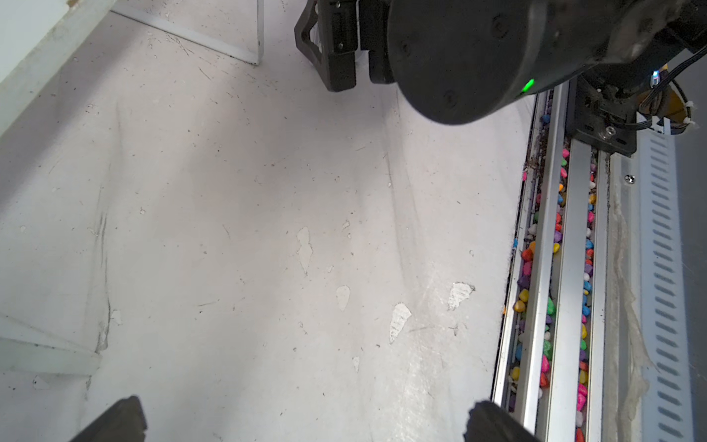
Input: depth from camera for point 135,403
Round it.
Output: 8 centimeters
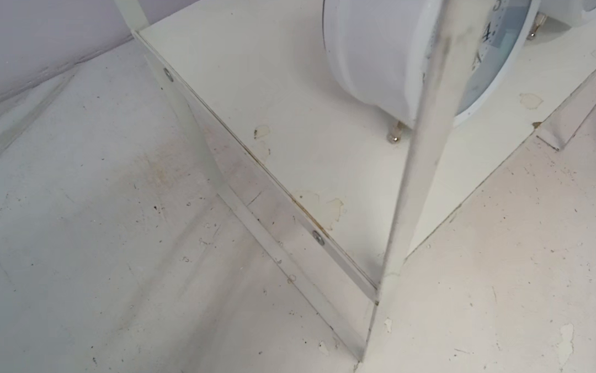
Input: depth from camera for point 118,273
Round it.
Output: 35 centimeters
